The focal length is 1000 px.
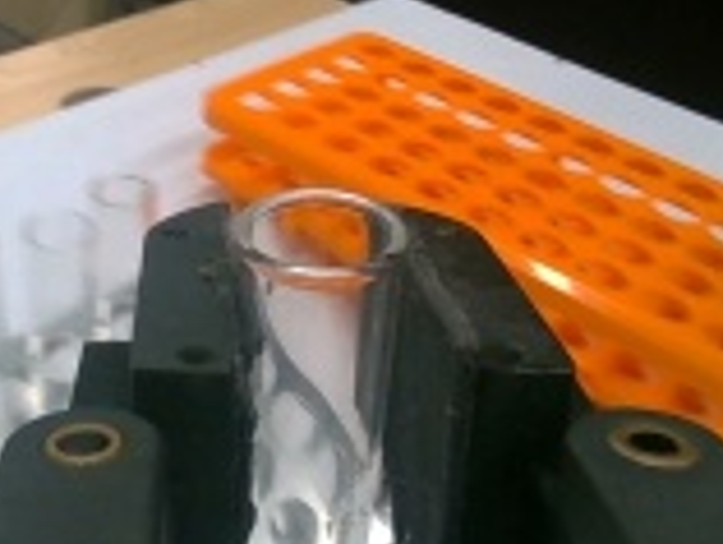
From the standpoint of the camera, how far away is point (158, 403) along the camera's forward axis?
8.0cm

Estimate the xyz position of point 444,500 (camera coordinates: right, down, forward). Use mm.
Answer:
(6, 19, 85)

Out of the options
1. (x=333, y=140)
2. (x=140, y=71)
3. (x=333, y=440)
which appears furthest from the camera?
(x=140, y=71)

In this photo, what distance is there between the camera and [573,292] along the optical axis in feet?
1.145

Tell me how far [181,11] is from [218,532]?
61.8 cm

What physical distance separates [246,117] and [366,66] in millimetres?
83

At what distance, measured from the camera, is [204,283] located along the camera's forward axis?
94 mm

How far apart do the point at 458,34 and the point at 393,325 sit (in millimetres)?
571

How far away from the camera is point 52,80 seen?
548mm

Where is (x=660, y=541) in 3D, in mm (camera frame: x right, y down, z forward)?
(19, 17, 67)

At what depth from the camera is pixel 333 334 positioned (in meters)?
0.092

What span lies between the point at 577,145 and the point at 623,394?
0.124 m

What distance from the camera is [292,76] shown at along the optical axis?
447 mm

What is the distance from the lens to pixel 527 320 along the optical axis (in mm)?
88

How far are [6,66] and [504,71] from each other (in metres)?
0.289

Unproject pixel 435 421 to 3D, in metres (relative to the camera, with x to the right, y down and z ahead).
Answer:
(0.006, 0.013, 0.086)

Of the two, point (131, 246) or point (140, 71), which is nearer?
point (131, 246)

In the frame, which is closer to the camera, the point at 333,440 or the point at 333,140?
the point at 333,440

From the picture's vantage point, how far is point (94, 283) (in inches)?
8.93

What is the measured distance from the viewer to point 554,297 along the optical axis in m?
0.351

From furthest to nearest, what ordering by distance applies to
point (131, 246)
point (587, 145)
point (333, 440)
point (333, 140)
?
point (587, 145), point (333, 140), point (131, 246), point (333, 440)

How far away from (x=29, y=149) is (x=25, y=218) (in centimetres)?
6.0
